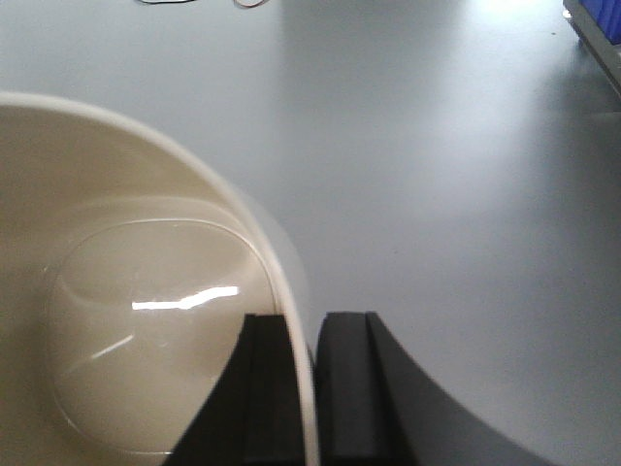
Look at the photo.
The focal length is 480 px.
The point seen at x=127, y=321 — depth?
=> about 16.9 cm
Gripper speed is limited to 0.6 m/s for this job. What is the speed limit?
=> 0.6 m/s
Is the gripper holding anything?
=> The dark fingers are partly hidden by the beige object, so it isn't clear whether they are holding or touching anything.
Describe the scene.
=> A large, round beige object with a shiny reflection fills the left side, close to the camera. Dark gripper fingers reach in from the bottom edge over a smooth grey surface. Part of a blue item with a grey edge shows in the top right corner, and thin curved lines are visible at the top.
Does the gap between the lens and the spot at x=318, y=129 exceed 70 cm?
=> yes
distance camera the spot at x=216, y=320
=> about 16.8 cm
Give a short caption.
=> Beige round object above a grey surface
